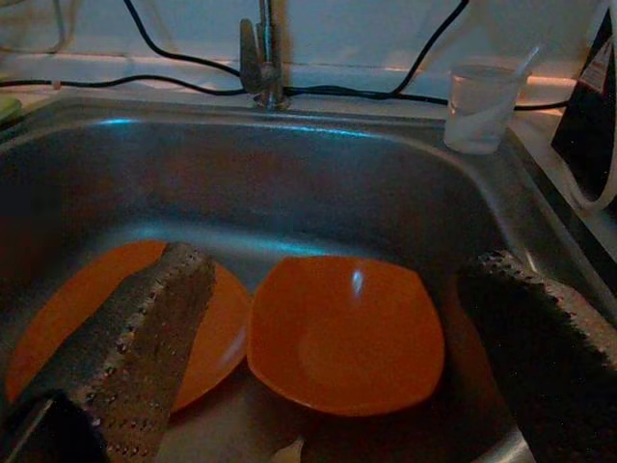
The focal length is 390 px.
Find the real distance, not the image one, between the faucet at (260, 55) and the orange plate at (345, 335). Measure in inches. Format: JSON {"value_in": 11.8}
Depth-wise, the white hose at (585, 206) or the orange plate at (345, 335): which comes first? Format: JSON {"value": "white hose"}
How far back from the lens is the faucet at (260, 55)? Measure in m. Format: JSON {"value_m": 0.402}
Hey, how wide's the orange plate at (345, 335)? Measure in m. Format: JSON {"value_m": 0.179}
